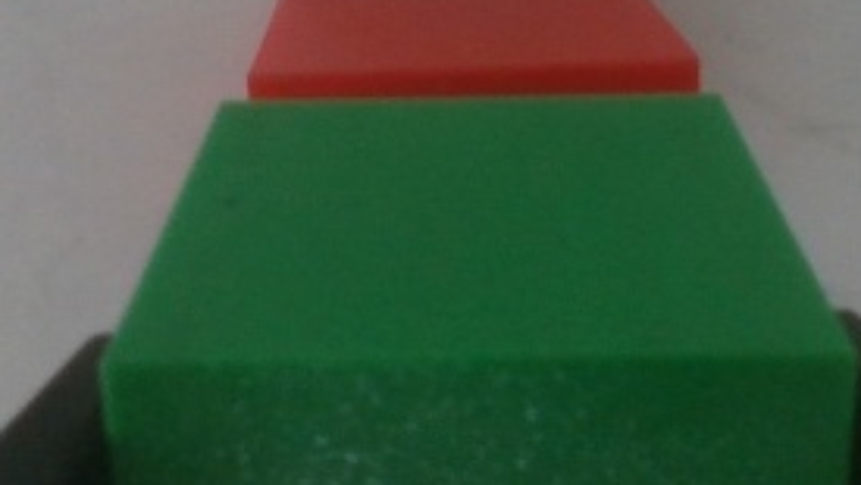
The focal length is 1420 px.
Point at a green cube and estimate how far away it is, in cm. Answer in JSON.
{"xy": [483, 358], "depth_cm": 9.4}
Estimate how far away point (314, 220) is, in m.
0.118
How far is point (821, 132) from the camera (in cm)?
20.7
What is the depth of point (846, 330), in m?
0.108
